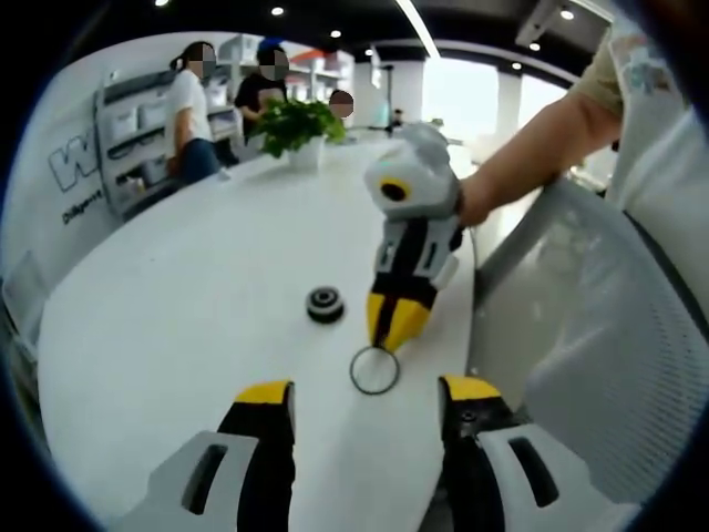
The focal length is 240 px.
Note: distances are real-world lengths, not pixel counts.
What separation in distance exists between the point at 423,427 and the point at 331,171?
81.4 cm

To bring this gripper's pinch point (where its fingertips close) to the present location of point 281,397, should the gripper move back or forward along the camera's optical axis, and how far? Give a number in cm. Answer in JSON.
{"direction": "back", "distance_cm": 2.8}

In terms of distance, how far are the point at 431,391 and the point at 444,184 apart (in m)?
0.181

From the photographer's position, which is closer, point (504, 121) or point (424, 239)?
point (424, 239)

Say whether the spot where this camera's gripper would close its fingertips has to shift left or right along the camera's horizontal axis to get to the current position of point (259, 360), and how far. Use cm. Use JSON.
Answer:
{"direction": "left", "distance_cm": 10.8}

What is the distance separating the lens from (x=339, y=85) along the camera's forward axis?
10.620ft

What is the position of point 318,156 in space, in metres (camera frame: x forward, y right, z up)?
(0.809, -0.168, 0.441)

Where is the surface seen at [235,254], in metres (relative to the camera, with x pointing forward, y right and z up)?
(0.366, -0.220, 0.032)

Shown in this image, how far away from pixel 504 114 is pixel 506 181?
203.47 inches

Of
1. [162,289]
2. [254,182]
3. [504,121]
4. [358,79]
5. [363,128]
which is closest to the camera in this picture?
[162,289]

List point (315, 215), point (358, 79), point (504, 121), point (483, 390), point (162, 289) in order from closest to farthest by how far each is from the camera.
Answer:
point (483, 390), point (162, 289), point (315, 215), point (504, 121), point (358, 79)

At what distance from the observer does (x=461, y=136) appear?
397.7 cm

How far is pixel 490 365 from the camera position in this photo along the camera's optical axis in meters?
0.232

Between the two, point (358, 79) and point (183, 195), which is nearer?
point (183, 195)

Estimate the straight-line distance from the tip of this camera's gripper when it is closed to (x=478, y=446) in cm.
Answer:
7.3

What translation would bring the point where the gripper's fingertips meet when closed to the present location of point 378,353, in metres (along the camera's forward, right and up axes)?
(0.109, 0.012, -0.021)

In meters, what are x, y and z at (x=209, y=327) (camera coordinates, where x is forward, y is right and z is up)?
(0.240, -0.187, -0.067)

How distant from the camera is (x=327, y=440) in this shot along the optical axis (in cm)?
15.4

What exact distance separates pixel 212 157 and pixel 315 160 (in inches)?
29.44

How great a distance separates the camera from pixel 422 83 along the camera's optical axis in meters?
3.625

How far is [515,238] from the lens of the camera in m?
0.270

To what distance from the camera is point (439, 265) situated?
0.614ft

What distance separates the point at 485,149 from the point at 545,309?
509.8 centimetres

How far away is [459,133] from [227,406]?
527.9 cm

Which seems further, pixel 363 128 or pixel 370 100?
pixel 370 100

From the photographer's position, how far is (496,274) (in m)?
0.297

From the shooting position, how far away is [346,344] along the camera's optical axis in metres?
0.232
